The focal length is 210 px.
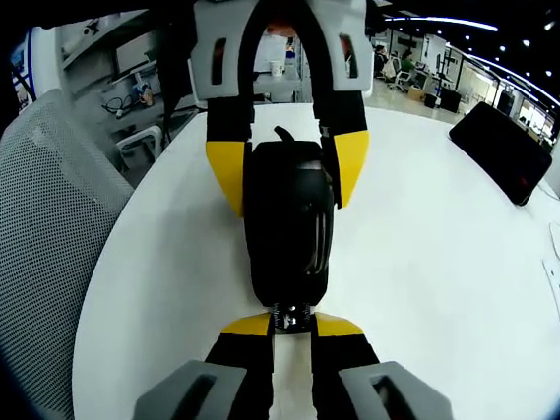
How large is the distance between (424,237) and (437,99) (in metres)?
4.749

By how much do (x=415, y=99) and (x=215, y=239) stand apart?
467.0cm

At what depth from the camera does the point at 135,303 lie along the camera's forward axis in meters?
0.127

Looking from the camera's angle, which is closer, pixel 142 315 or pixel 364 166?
pixel 142 315

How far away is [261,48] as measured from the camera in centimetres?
83.4

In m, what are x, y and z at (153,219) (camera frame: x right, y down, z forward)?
(-0.134, 0.009, 0.192)

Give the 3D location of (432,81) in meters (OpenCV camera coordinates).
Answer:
(3.266, -2.862, 2.975)

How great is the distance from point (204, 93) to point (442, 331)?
214mm

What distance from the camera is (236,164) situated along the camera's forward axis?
103 millimetres

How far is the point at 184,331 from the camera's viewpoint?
11.5cm

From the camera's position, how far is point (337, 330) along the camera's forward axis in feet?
0.258

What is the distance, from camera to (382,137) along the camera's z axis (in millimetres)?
298

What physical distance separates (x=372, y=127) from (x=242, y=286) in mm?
334

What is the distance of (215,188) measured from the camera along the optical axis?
22.0cm

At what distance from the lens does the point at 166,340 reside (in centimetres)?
10.9

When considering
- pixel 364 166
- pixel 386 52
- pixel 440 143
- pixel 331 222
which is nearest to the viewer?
pixel 331 222

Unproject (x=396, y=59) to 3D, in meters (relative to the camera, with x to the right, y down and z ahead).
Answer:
(2.612, -3.508, 3.315)

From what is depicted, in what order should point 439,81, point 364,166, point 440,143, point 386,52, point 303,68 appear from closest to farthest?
point 364,166 → point 440,143 → point 303,68 → point 439,81 → point 386,52

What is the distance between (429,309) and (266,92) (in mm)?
957

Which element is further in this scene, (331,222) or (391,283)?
(391,283)

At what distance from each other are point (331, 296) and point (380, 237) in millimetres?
70

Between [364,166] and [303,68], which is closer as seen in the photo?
[364,166]

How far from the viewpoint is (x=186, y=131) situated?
1.151 feet
